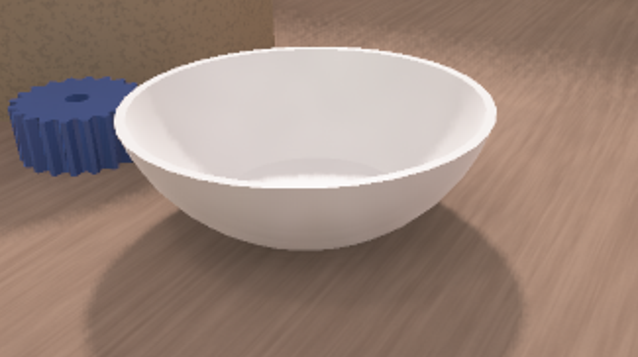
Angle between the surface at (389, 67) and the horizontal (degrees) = 69
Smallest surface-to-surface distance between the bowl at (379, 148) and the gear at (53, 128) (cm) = 2.4
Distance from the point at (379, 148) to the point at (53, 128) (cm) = 11.5
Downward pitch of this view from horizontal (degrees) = 27
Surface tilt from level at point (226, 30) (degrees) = 90
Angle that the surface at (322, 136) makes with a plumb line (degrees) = 48
